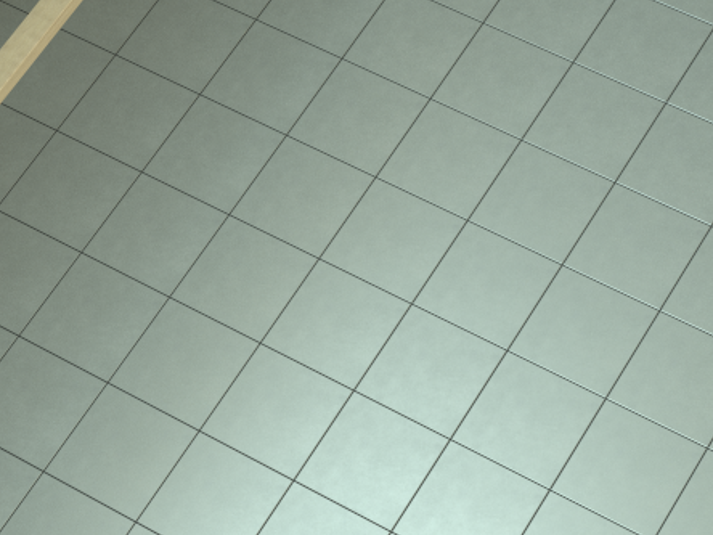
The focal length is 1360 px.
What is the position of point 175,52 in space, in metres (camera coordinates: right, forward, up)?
(-0.55, 4.77, 0.63)

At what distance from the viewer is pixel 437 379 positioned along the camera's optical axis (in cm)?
399

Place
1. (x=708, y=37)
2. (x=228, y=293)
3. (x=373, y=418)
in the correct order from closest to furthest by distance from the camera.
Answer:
(x=373, y=418), (x=228, y=293), (x=708, y=37)

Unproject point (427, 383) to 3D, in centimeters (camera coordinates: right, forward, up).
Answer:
(20, 399, -32)

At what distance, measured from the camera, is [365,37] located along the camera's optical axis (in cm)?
470

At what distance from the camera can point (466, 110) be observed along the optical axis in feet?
14.8

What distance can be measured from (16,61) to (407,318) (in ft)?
3.99

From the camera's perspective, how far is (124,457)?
399 cm

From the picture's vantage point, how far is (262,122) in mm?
4571

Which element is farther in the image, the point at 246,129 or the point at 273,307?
the point at 246,129

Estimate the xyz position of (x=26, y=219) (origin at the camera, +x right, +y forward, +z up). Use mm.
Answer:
(-993, 4488, 117)

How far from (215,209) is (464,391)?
987 millimetres

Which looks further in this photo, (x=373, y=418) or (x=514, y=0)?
(x=514, y=0)

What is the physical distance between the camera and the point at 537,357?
399cm

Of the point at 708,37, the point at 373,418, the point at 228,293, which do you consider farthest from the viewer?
the point at 708,37

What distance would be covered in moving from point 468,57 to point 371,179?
53 cm

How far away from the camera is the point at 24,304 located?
4.32 meters

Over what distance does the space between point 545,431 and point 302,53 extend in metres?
1.52

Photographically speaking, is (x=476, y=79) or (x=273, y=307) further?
(x=476, y=79)

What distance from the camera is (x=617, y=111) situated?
4421 mm

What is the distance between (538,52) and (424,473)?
146 cm

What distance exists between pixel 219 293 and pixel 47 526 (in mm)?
861

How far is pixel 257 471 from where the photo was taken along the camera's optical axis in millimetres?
3908
